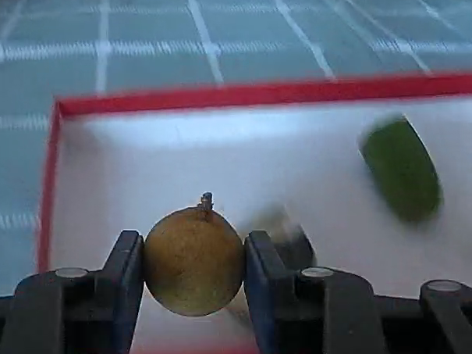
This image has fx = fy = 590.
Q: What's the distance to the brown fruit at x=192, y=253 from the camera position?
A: Looks like 131 mm.
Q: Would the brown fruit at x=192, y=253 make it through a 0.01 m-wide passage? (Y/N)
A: N.
